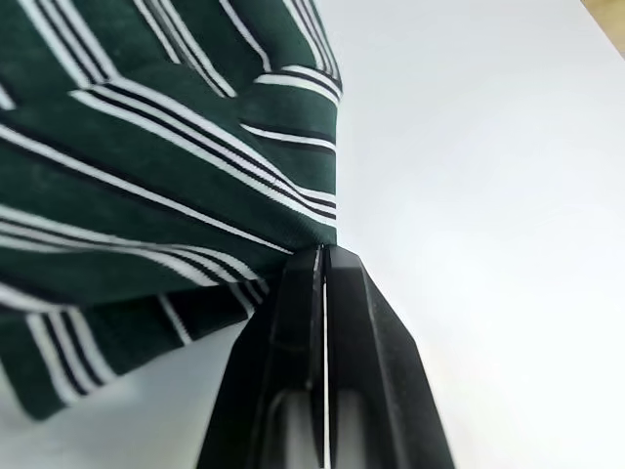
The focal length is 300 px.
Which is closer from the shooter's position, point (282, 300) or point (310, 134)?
point (282, 300)

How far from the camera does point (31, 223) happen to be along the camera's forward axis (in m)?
0.092

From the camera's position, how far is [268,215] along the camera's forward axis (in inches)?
3.39

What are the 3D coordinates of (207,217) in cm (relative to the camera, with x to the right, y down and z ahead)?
(-3.1, -0.9, 8.5)

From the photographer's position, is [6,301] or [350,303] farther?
[6,301]

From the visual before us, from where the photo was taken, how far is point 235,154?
88 millimetres

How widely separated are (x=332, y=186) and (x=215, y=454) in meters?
0.082

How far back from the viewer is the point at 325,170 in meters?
0.106

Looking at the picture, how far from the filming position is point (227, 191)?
8.6cm

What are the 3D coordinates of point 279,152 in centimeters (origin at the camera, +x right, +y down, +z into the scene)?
(-1.2, -3.1, 9.8)

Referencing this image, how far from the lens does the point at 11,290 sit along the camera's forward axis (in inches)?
3.64

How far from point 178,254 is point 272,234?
27mm

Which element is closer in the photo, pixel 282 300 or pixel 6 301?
pixel 282 300

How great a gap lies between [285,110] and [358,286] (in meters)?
0.066

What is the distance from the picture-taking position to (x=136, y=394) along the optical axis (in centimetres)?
8.8

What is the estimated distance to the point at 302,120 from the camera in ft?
0.335

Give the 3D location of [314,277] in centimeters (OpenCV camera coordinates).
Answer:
(0.0, 0.7, 7.2)

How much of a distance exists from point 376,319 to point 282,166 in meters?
0.058

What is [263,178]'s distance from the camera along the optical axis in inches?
3.48

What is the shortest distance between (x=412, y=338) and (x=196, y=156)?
0.241 feet
